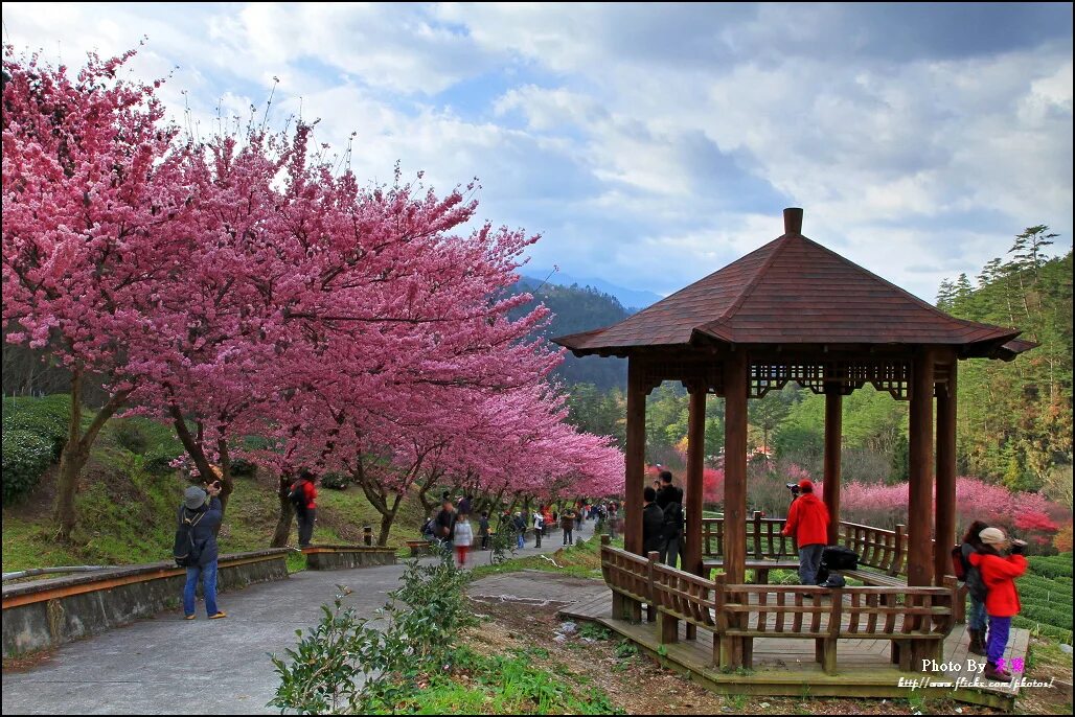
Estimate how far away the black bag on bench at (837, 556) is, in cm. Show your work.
Edge pixels: (820, 561), (858, 561)
Actual size ≈ 39.6 cm
Size in the image = 858 − 820 = 38 px
Focal length ≈ 800 px
Distance = focal length × actual size / size in the image = 800 × 39.6 / 38 = 833.7 cm
